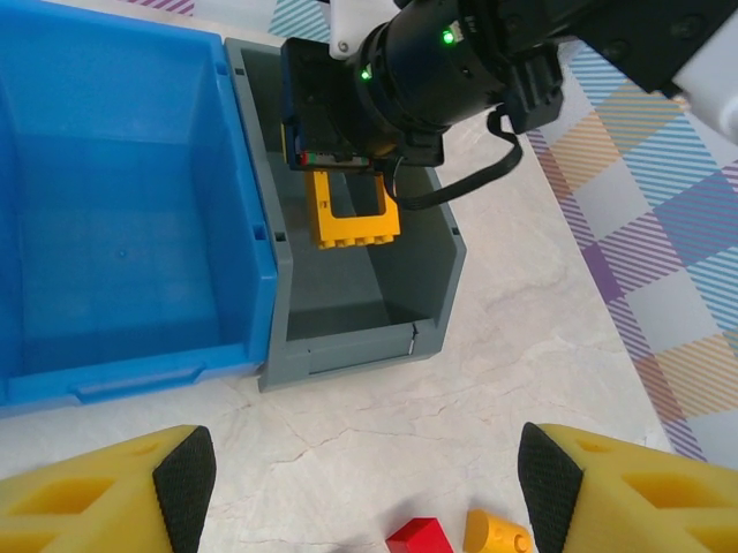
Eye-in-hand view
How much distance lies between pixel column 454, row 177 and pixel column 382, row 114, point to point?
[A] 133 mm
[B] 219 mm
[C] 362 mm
C
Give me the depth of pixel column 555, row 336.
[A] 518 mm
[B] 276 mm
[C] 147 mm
A
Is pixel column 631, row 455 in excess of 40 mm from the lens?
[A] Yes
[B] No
A
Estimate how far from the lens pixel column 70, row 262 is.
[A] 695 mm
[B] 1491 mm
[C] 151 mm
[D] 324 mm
D
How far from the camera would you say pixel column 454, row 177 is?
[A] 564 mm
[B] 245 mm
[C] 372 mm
A
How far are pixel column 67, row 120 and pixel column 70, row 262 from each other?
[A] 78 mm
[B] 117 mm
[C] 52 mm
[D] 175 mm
B
